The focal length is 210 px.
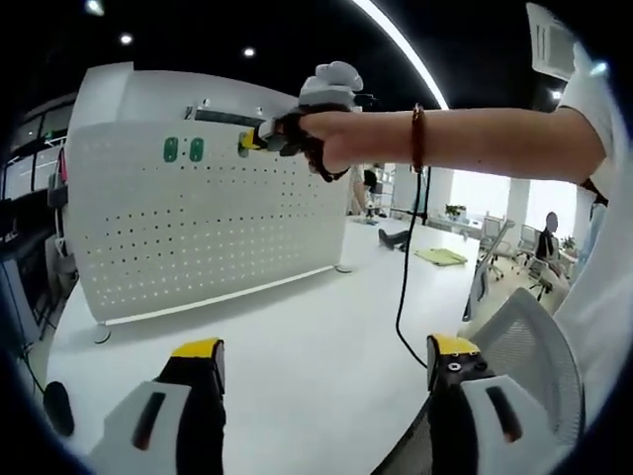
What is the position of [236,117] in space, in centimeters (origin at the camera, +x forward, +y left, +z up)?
(196.9, 98.2, 145.3)

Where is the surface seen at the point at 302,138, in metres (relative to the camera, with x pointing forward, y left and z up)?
(0.238, 0.024, 0.131)

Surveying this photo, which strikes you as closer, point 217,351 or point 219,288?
point 217,351

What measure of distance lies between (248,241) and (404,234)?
2.578 feet

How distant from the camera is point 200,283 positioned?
0.374m

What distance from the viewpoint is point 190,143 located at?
0.952ft

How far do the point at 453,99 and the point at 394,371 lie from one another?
4210mm

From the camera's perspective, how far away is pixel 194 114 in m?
1.490

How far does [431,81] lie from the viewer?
1.751 meters

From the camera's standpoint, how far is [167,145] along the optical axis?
260mm

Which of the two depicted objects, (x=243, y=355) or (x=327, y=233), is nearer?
(x=243, y=355)

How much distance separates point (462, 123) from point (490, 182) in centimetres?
579.2

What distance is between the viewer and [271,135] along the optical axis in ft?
0.773

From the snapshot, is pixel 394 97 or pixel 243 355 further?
pixel 394 97

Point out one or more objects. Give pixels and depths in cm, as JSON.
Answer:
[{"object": "white table", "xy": [298, 346], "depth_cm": 31.9}]

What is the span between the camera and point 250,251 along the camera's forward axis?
44.8 centimetres

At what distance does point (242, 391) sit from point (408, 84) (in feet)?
13.030

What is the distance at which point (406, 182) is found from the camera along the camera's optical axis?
477.8cm
